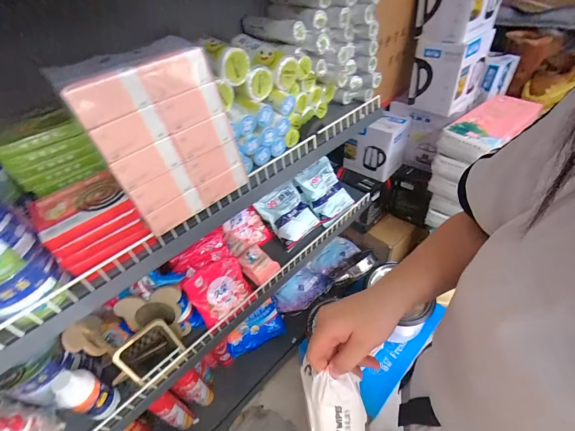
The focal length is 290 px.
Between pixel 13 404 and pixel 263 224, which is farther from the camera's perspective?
pixel 263 224

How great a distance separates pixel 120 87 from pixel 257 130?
31.7cm

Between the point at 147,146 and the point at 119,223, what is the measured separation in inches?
5.92

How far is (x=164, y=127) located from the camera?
46.7cm

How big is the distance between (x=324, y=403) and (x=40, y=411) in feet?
2.335

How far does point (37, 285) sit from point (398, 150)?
3.741ft

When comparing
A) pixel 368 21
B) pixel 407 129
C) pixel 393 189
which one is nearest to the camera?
pixel 368 21

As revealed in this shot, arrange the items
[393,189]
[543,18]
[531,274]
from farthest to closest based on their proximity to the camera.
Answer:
[543,18] > [393,189] > [531,274]

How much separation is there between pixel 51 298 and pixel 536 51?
2.091 m

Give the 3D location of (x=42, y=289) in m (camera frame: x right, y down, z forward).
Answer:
(-0.394, 0.119, 0.471)

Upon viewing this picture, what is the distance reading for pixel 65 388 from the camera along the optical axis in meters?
0.591

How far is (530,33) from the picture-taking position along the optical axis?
139.3 cm

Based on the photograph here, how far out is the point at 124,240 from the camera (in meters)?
0.531

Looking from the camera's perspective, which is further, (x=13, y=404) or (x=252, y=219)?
(x=252, y=219)

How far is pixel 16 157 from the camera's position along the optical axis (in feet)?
1.684

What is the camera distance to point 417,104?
1.057 meters

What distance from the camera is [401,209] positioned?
1261 mm

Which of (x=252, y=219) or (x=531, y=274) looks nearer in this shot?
(x=531, y=274)

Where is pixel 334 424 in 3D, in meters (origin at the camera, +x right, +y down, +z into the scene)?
(0.051, 0.227, 0.317)

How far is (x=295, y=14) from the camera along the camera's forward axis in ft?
2.455

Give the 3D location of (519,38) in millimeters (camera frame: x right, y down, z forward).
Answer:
(1115, -848, 1403)

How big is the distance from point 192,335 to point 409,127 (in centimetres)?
103.0

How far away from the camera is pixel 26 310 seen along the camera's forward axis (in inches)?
18.05
